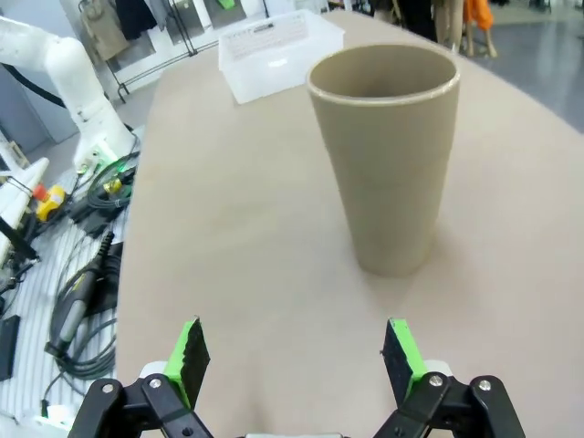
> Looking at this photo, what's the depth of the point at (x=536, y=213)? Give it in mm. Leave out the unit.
256
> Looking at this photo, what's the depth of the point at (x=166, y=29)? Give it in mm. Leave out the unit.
3070
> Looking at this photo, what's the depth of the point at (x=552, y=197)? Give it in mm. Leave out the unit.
261
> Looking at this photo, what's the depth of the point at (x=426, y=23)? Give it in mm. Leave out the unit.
1558
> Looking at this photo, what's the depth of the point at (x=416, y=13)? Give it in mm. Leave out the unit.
1516
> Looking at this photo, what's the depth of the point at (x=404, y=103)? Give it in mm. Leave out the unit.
139
